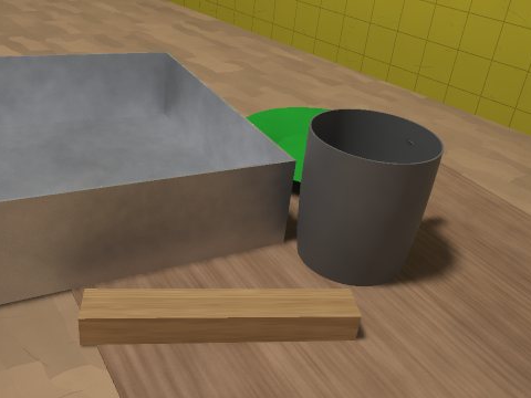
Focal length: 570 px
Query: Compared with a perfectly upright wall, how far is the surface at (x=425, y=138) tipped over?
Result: Approx. 0°
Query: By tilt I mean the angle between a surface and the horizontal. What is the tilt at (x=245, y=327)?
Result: Approx. 90°
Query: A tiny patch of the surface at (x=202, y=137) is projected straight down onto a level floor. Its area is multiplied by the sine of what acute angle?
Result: Approx. 0°
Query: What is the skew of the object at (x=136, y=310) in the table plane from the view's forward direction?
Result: Approx. 79°
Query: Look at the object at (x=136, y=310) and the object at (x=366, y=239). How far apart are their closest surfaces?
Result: Approx. 2.4cm
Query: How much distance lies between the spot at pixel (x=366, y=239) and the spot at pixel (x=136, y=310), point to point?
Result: Approx. 13.1cm
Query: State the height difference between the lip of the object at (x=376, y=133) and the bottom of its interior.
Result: Approx. 8.1cm
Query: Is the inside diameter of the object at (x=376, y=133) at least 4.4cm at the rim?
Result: Yep
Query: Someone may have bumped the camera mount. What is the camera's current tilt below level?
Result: Approx. 30°
